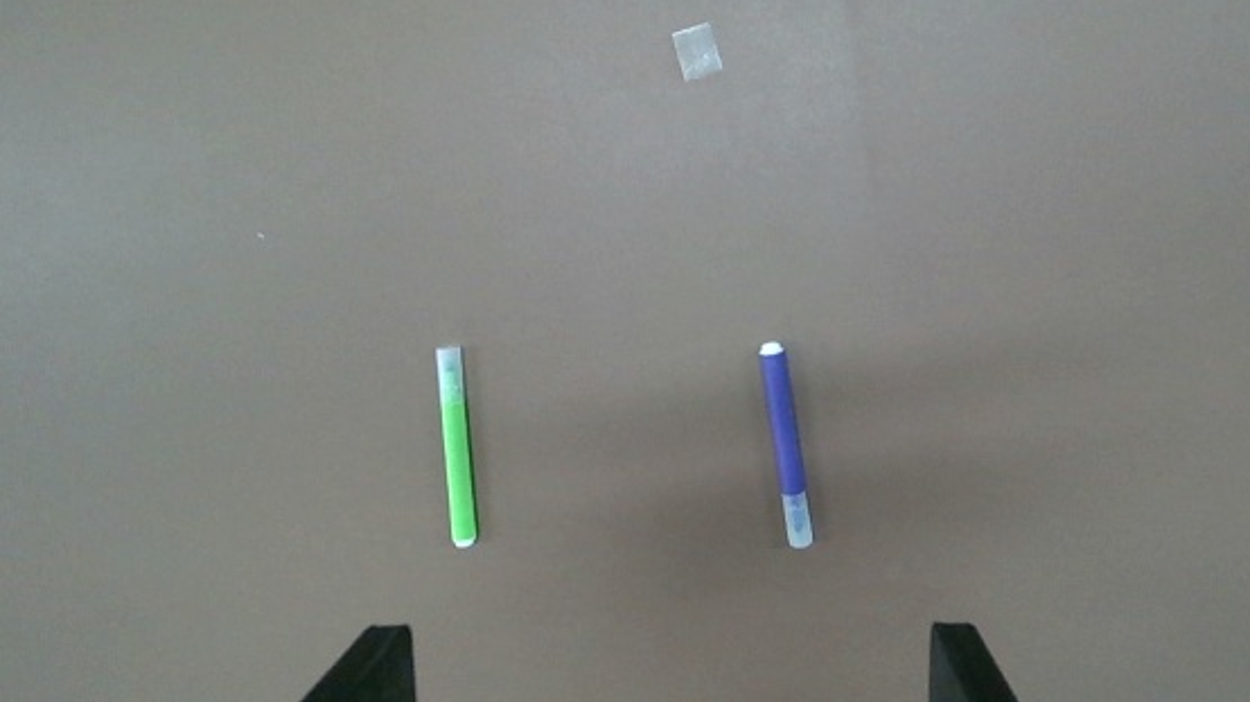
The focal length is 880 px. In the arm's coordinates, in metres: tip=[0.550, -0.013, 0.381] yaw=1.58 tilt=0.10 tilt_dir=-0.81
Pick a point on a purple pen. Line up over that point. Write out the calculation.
Purple pen: pixel (775, 360)
Going straight down, the gripper lands at: (758, 316)
Error right in the image: about 0.011 m
Error up in the image: about -0.026 m
Image right, in the arm's axes = (cos(yaw), sin(yaw)) = (cos(1.58), sin(1.58)) = (-0.009, 1.000)
Image up, in the arm's axes = (-sin(yaw), cos(yaw)) = (-1.000, -0.009)
Move = error right * image right + error up * image up = 0.011 * (-0.009, 1.000) + (-0.026) * (-1.000, -0.009) = (0.026, 0.011) m
New position = tip + move = (0.550, -0.013) + (0.026, 0.011) = (0.576, -0.002) m
Distance to move = sqrt(0.026^2 + 0.011^2) = 0.028 m
Lined up before the move (within 0.02 m)? 0.028 >= 0.02, so no
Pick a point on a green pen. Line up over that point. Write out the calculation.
Green pen: pixel (447, 355)
Going straight down, the gripper lands at: (758, 316)
Error right in the image: about -0.198 m
Error up in the image: about -0.023 m
Image right, in the arm's axes = (cos(yaw), sin(yaw)) = (cos(1.58), sin(1.58)) = (-0.009, 1.000)
Image up, in the arm's axes = (-sin(yaw), cos(yaw)) = (-1.000, -0.009)
Move = error right * image right + error up * image up = -0.198 * (-0.009, 1.000) + (-0.023) * (-1.000, -0.009) = (0.025, -0.198) m
New position = tip + move = (0.550, -0.013) + (0.025, -0.198) = (0.575, -0.211) m
Distance to move = sqrt(0.025^2 + (-0.198)^2) = 0.200 m
Lined up before the move (within 0.02 m)? 0.200 >= 0.02, so no
